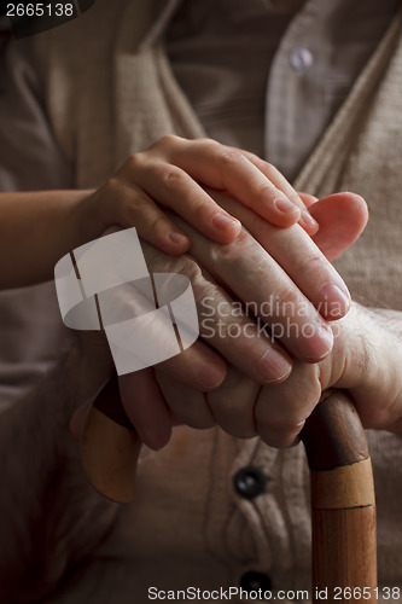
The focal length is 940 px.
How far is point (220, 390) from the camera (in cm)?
41.5
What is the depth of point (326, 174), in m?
0.583
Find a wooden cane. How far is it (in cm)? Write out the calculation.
Position in the image: (327, 487)
Edges: (86, 427), (373, 518)
Size in the image = sqrt((373 - 86)^2 + (518 - 427)^2) = 301 px
Actual size: about 12.5 cm
Distance from the camera = focal length * actual size / size in the image = 940 * 12.5 / 301 = 39.0 cm
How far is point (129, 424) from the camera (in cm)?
43.1
